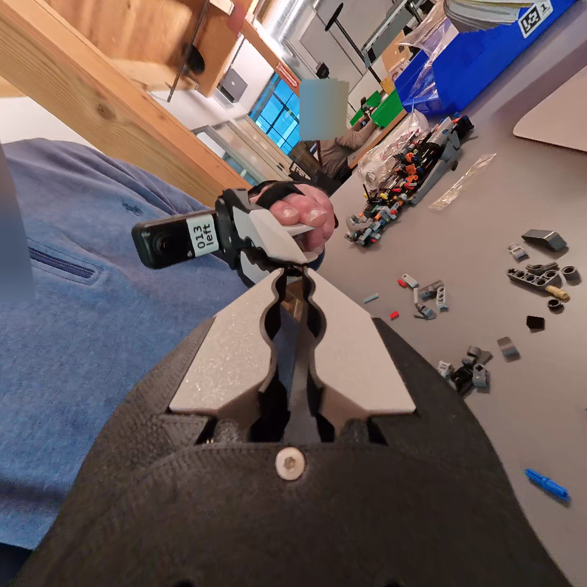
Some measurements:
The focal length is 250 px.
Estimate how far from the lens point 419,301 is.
26.9 centimeters
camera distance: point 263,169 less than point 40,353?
no
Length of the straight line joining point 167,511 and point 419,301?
27.9 centimeters
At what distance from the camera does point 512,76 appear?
39.2 centimeters
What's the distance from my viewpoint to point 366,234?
42.7 centimeters
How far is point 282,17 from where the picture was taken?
475.5 centimeters
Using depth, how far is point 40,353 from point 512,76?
72.1 centimeters
